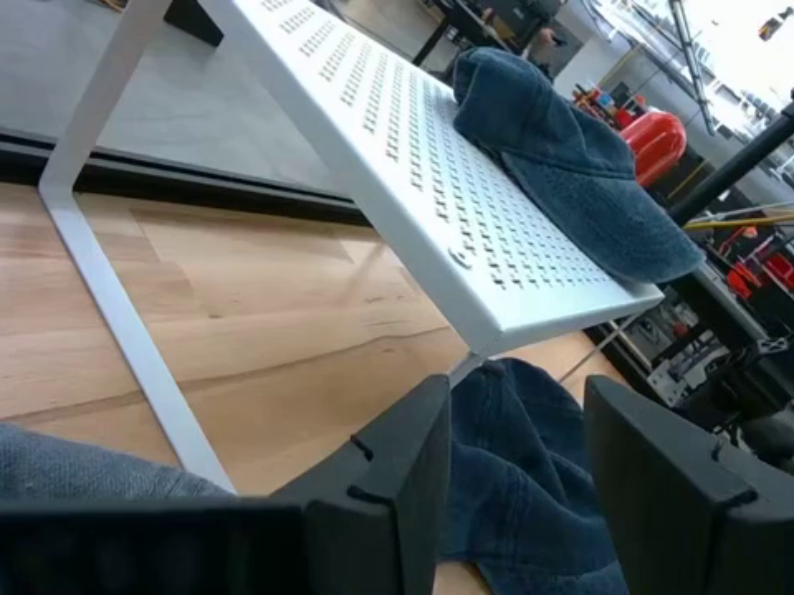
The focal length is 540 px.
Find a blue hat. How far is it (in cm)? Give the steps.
Position in the image: (568, 157)
Edges: (460, 58), (684, 273)
Apparent size = √((684 - 460)² + (273 - 58)²) = 310 px
Actual size ≈ 19.3 cm
Distance = focal length · actual size / apparent size = 540 · 19.3 / 310 = 33.6 cm
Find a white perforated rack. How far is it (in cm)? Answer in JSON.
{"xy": [511, 281], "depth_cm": 18.8}
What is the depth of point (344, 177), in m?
0.177
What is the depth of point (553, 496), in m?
0.317
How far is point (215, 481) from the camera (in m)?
0.232
